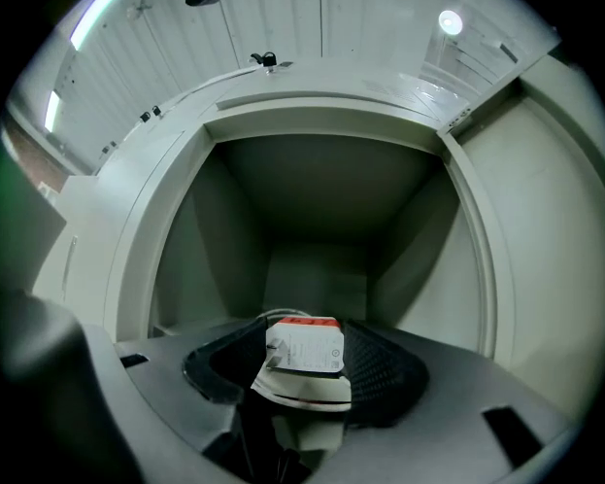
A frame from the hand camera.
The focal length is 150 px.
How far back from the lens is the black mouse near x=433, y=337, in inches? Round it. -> Not in the image
Camera distance of the point at x=284, y=148, in inches? Round it. -> ~6 inches
Where in the image do you see the grey metal locker, and how far from the camera (in inches)? -> x=325, y=207, 11 inches
